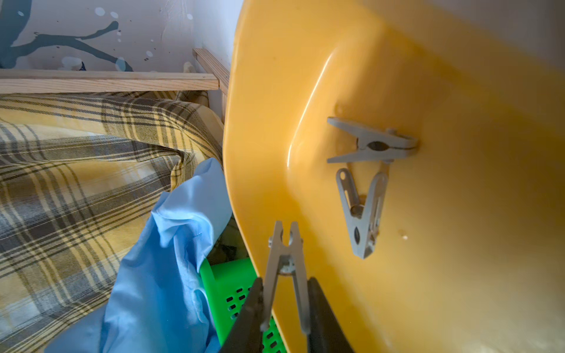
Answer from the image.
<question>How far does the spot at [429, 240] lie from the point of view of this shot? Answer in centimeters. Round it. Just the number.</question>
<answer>10</answer>
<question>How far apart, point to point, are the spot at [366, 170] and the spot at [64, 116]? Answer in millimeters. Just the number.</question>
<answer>328</answer>
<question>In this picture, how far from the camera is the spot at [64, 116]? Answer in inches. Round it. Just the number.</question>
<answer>9</answer>
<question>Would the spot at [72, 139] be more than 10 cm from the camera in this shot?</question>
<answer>yep</answer>
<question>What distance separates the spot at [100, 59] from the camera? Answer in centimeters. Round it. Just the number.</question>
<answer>41</answer>
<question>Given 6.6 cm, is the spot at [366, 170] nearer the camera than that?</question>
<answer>nope</answer>
